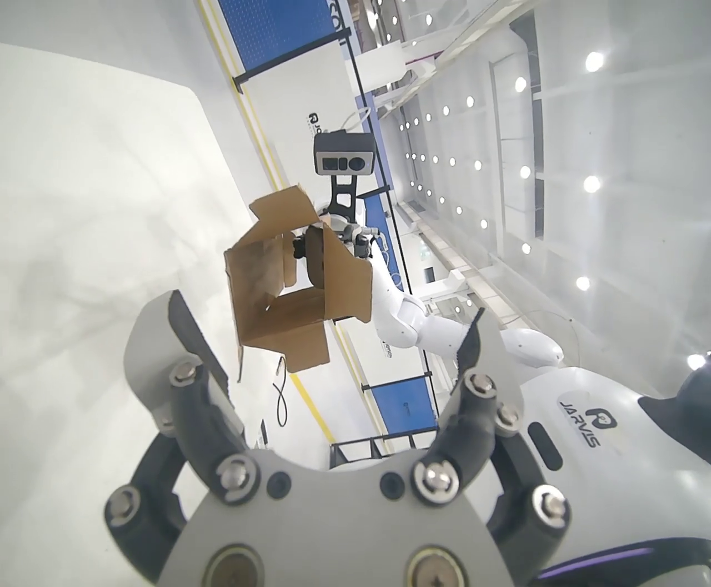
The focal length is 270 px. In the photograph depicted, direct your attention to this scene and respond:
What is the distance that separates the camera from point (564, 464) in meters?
0.31

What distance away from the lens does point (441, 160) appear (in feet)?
20.40

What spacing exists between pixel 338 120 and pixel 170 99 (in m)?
2.63

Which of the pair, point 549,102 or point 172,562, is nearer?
point 172,562

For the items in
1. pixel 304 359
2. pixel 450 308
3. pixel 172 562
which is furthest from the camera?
pixel 450 308

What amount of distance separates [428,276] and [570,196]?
3.35m

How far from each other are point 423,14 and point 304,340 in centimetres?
637.5

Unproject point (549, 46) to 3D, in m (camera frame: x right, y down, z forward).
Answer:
(2.605, -3.125, 2.959)

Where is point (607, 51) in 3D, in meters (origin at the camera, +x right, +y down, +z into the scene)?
(2.818, -2.586, 2.377)

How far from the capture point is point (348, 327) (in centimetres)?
398.7

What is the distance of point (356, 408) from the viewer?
3722mm

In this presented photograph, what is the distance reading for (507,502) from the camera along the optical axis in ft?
0.22

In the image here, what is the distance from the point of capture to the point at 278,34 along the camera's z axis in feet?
7.48

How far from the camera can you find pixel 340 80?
2.46m

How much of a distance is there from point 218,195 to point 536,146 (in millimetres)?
4957

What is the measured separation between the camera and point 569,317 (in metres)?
4.10

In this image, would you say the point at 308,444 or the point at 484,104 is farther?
the point at 484,104

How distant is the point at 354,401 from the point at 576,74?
487.3 centimetres

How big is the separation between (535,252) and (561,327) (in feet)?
4.36

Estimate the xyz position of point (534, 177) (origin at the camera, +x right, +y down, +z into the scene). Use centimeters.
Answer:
(305.4, -190.4, 402.5)

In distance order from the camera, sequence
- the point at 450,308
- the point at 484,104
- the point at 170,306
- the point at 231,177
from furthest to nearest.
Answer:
the point at 450,308 → the point at 484,104 → the point at 231,177 → the point at 170,306

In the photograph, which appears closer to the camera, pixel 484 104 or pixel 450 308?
pixel 484 104

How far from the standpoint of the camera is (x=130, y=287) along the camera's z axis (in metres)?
0.30
